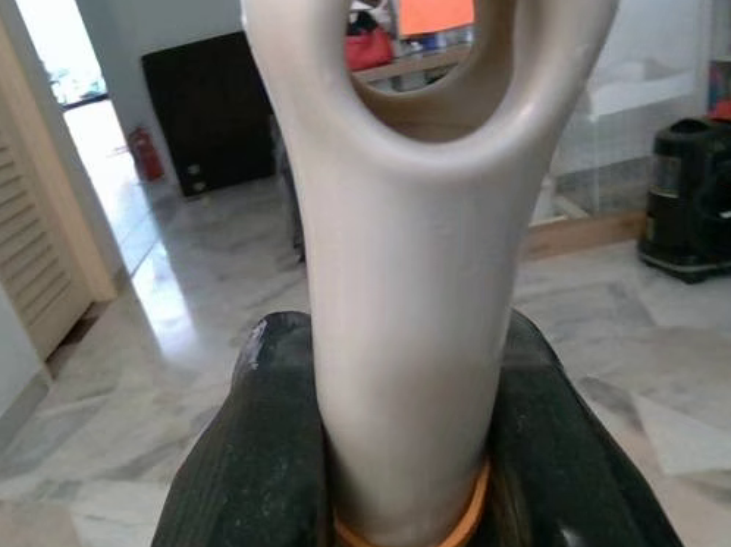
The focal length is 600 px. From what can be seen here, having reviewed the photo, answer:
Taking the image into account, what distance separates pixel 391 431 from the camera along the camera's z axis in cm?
6.2

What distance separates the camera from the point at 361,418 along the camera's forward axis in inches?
2.46

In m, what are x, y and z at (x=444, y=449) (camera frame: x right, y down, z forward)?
(0.008, 0.019, 0.064)

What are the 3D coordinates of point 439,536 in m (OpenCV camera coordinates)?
(0.009, 0.031, 0.070)

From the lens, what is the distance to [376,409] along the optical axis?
0.201 ft

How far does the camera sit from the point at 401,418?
61 mm

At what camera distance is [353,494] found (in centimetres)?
6.8

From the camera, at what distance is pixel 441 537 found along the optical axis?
0.229 ft

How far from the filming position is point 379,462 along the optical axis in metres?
0.064

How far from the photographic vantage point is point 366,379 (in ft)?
0.198

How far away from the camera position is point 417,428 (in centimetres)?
6.2
